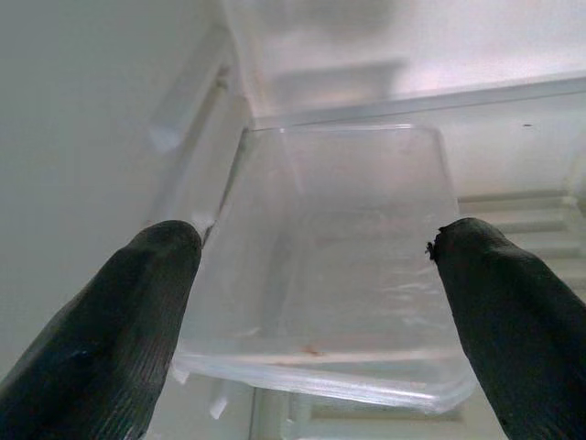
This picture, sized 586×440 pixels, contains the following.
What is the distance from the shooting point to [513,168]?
37.0 cm

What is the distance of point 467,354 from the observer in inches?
3.28

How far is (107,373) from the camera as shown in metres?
0.057

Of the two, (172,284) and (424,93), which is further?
(424,93)

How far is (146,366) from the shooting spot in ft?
0.219

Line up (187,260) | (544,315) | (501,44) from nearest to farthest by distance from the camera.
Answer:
(544,315)
(187,260)
(501,44)

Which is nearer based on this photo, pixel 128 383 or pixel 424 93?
pixel 128 383

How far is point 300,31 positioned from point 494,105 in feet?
0.602

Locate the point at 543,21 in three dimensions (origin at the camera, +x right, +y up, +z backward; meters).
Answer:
(0.188, 0.147, -0.276)

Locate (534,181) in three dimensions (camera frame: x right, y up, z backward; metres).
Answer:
(0.250, 0.037, -0.380)

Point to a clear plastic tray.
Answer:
[343,283]

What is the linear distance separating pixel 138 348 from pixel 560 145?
1.342 feet

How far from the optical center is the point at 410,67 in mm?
314

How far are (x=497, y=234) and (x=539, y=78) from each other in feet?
0.966

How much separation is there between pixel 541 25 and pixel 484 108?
7.2cm

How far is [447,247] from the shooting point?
94mm

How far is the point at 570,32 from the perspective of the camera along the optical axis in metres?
0.279

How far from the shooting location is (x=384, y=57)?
31.3 centimetres
